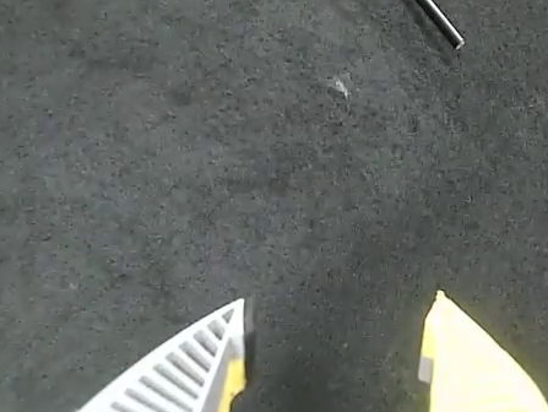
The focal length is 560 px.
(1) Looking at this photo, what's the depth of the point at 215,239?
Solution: 7.4 inches, roughly.
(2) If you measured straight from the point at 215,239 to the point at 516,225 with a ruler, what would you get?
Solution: The distance is about 4.6 inches.
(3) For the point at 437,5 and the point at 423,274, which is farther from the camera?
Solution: the point at 437,5
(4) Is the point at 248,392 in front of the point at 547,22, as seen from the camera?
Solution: yes
